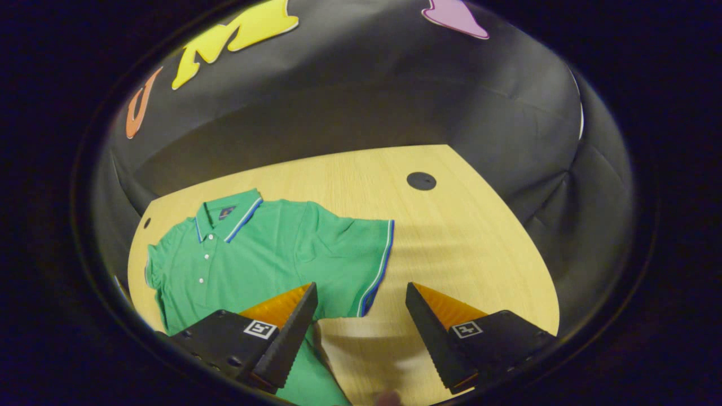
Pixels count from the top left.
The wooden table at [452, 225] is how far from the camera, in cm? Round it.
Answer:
23 centimeters
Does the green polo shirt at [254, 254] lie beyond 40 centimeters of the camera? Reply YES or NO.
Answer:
NO
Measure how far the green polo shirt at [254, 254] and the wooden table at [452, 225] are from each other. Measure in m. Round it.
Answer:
0.28 meters
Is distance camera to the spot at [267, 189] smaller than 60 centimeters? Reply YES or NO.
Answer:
YES
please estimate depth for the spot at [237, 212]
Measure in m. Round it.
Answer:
0.27 meters
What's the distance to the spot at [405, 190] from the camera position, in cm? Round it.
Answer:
30 centimeters
